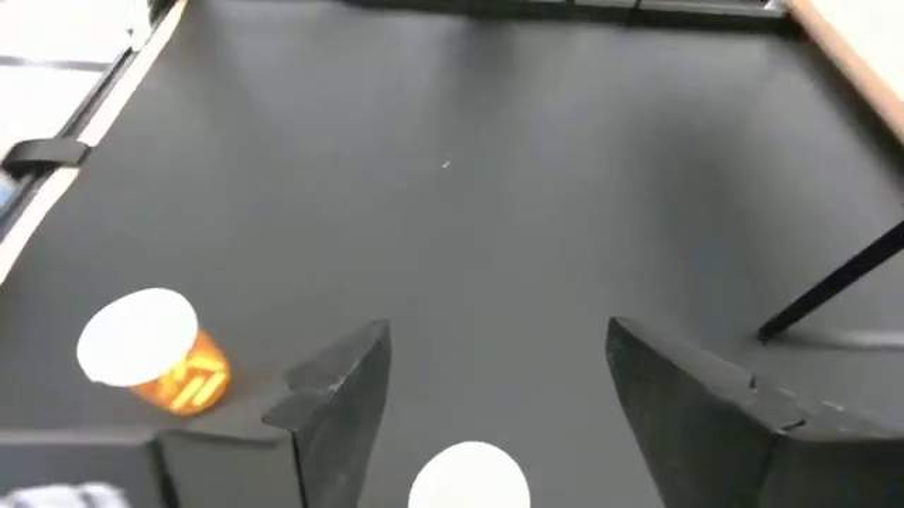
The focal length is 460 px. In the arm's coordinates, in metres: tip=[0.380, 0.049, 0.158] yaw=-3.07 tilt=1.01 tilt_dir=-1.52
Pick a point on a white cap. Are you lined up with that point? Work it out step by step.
White cap: pixel (136, 339)
Where the gripper would land if it went straight down: (469, 449)
Gap right in the picture ≈ -0.156 m
Gap up in the picture ≈ 0.044 m
Picture right, in the arm's axes = (cos(yaw), sin(yaw)) = (cos(-3.07), sin(-3.07)) = (-0.997, -0.072)
Picture up, in the arm's axes = (-sin(yaw), cos(yaw)) = (0.072, -0.997)
Move = gap right × picture right + gap up × picture up = -0.156 × (-0.997, -0.072) + 0.044 × (0.072, -0.997) = (0.159, -0.033) m
Goal = tip + move = (0.380, 0.049) + (0.159, -0.033) = (0.539, 0.016) m
Length of the move = √(0.159² + (-0.033)²) = 0.162 m
Lined up (within 0.02 m)? 0.162 ≥ 0.02, so no
